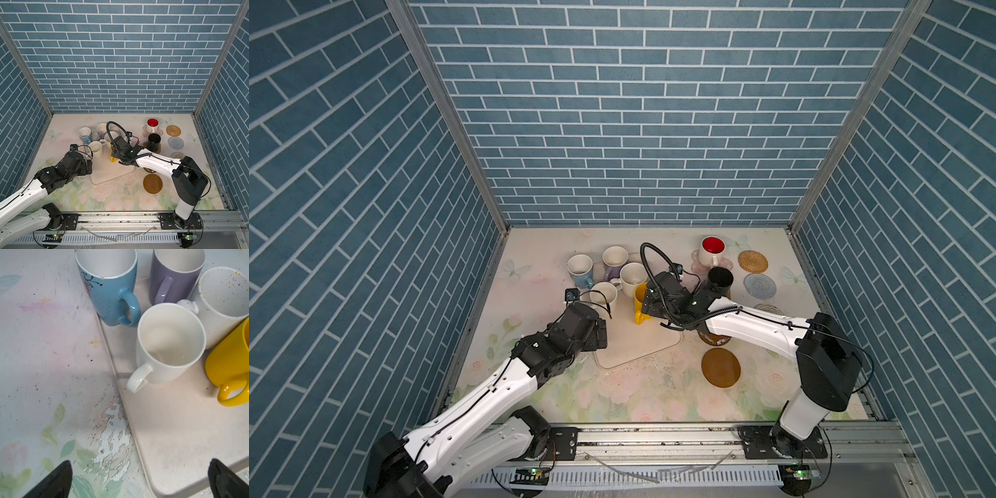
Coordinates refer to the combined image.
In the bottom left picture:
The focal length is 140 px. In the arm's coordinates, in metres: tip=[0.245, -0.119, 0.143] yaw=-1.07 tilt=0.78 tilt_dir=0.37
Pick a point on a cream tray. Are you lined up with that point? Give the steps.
Cream tray: at (204, 432)
Spot straight below the gripper: (129, 442)
Error right in the image ≈ 0.124 m
Error up in the image ≈ 0.013 m
Image right, in the arm's axes = (cos(yaw), sin(yaw)) = (cos(-1.07), sin(-1.07)) = (0.480, -0.877)
Image up, in the arm's axes = (-sin(yaw), cos(yaw)) = (0.877, 0.480)
Move = error right × image right + error up × image up = 0.124 × (0.480, -0.877) + 0.013 × (0.877, 0.480) = (0.071, -0.103) m
Target = tip + move = (0.245, -0.119) + (0.071, -0.103) = (0.316, -0.222) m
Length of the move = √(0.071² + (-0.103)²) = 0.125 m
Lined up (within 0.02 m)? 0.125 ≥ 0.02, so no
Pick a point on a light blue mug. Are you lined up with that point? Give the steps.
Light blue mug: at (109, 298)
Spot straight below the gripper: (129, 442)
Error right in the image ≈ -0.036 m
Error up in the image ≈ 0.186 m
Image right, in the arm's axes = (cos(yaw), sin(yaw)) = (cos(-1.07), sin(-1.07)) = (0.480, -0.877)
Image up, in the arm's axes = (-sin(yaw), cos(yaw)) = (0.877, 0.480)
Move = error right × image right + error up × image up = -0.036 × (0.480, -0.877) + 0.186 × (0.877, 0.480) = (0.146, 0.121) m
Target = tip + move = (0.245, -0.119) + (0.146, 0.121) = (0.391, 0.002) m
Length of the move = √(0.146² + 0.121²) = 0.190 m
Lined up (within 0.02 m)? 0.190 ≥ 0.02, so no
